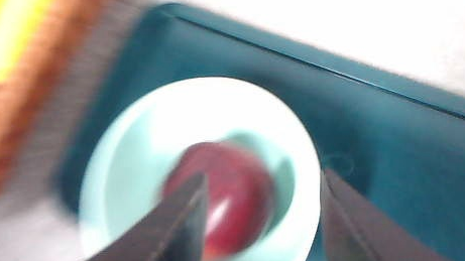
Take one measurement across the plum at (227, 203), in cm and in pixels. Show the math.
Real size ≈ 5.8 cm
Edge pixels: (190, 146), (252, 241)
Apparent size = √((252 − 190)² + (241 − 146)²) = 113 px
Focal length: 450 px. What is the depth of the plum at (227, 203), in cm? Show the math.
Depth = focal length × real size / apparent size = 450 × 5.8 / 113 = 23.1 cm
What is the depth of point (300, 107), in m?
0.285
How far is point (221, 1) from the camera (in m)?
0.322
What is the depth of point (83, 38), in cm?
33.9
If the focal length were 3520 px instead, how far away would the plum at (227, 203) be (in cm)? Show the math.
Depth = focal length × real size / apparent size = 3520 × 5.8 / 113 = 180.7 cm
